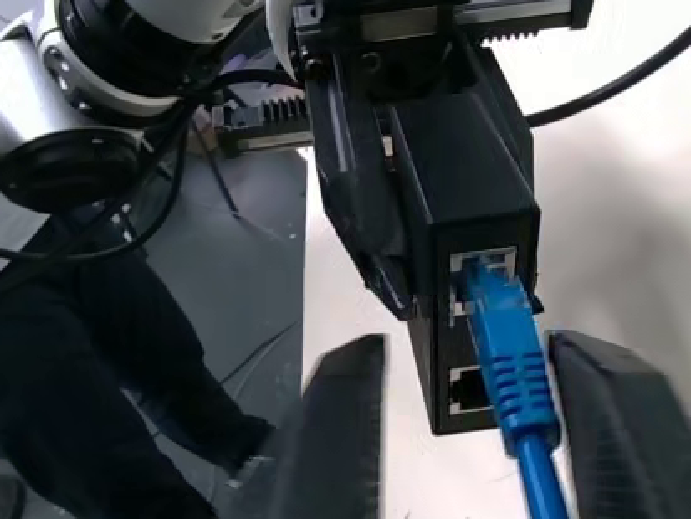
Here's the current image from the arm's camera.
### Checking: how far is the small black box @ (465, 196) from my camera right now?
0.106 m

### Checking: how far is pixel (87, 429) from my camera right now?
0.781 m

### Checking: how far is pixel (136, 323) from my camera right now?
0.893 m

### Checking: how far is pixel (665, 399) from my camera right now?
0.071 m

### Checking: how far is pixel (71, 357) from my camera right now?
0.776 m

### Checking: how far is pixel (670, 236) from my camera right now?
0.238 m

